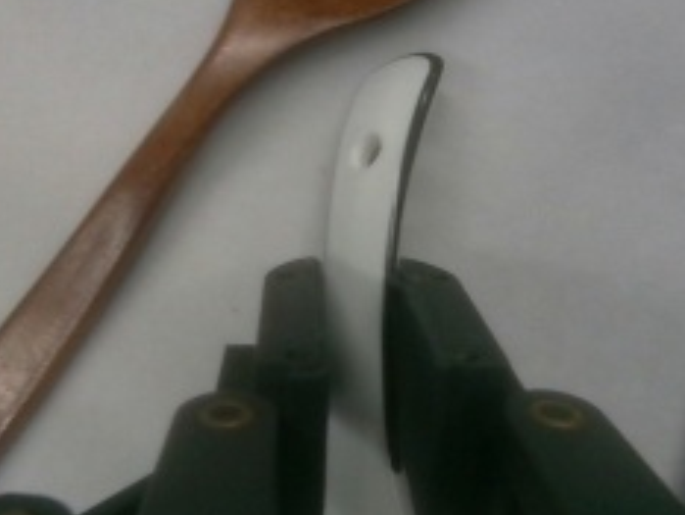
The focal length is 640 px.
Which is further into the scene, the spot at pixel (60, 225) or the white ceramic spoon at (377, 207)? The spot at pixel (60, 225) is the farther one.
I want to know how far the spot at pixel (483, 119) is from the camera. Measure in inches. The camera is 4.6 inches from the spot at pixel (483, 119).
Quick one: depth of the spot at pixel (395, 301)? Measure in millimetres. I'd estimate 87 millimetres.
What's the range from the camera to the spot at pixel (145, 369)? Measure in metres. It's about 0.120 metres away.
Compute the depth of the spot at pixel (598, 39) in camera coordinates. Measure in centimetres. I'd estimate 11.7 centimetres.
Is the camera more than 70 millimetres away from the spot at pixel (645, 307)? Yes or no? Yes.
